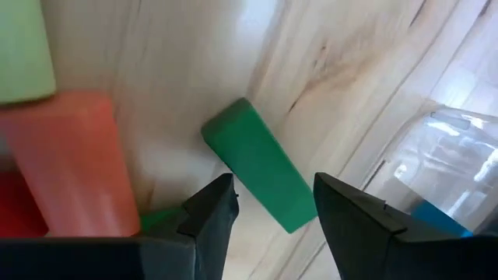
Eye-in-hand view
Q1. Which has less clearance from the photo's bottom edge, the green bar or the pale green cylinder at pixel (22, 50)?
A1. the green bar

Q2. Making a collage where they overlap and the real depth order is kept, which of the green bar or the pale green cylinder at pixel (22, 50) goes in front?
A2. the pale green cylinder

Q3. If the true camera distance of the green bar were mistakenly recorded as the distance of the pale green cylinder at pixel (22, 50), would the recorded value for the pale green cylinder at pixel (22, 50) be too low or too high?
A3. too high

Q4. If you scanned the image starting at its left edge, which would you reach last, the orange-red block at pixel (74, 159) or the green bar?
A4. the green bar

Q5. If this shot were displayed unmirrored, unlike a selfie preview, is the green bar on the right or left of the orange-red block at pixel (74, 159)?
A5. right

Q6. To back away from the pale green cylinder at pixel (22, 50), should the gripper move toward the left or right side of the image?
A6. right

